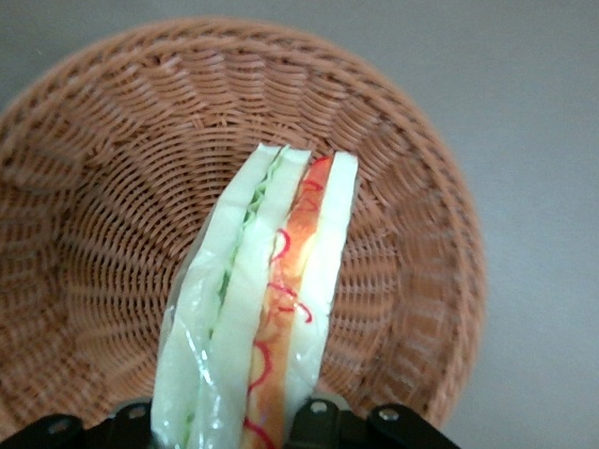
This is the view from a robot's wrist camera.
How far from the camera would you say the spot at pixel x=555, y=231 is? Answer in mm.

From the look of it, the spot at pixel x=555, y=231 is 279 mm from the camera.

How far from the camera would you say the spot at pixel x=58, y=334 is? Answer in mm.

From the look of it, the spot at pixel x=58, y=334 is 260 mm from the camera.

How far from the camera would you say the spot at pixel x=500, y=135 is? Answer in mm.

From the look of it, the spot at pixel x=500, y=135 is 270 mm from the camera.

How far from the camera would you say the spot at pixel x=406, y=129 is? Answer in mm.

From the look of it, the spot at pixel x=406, y=129 is 218 mm from the camera.

How far from the camera would you say the spot at pixel x=427, y=186 is? Answer in mm.

From the look of it, the spot at pixel x=427, y=186 is 230 mm from the camera.

